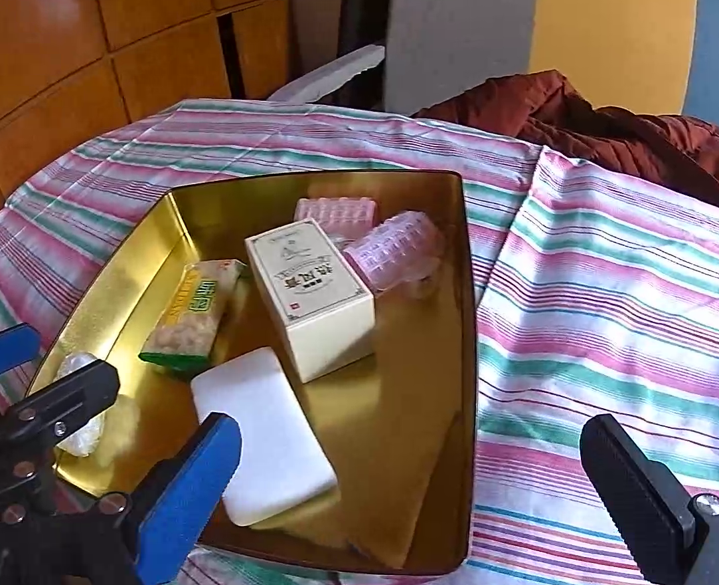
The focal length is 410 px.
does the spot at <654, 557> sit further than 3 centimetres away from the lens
yes
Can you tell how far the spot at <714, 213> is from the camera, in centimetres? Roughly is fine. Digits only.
33
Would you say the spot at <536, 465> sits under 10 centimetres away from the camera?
no
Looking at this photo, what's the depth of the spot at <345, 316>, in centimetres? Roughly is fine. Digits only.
22
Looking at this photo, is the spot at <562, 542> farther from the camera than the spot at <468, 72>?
no
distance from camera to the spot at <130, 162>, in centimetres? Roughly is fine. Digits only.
58
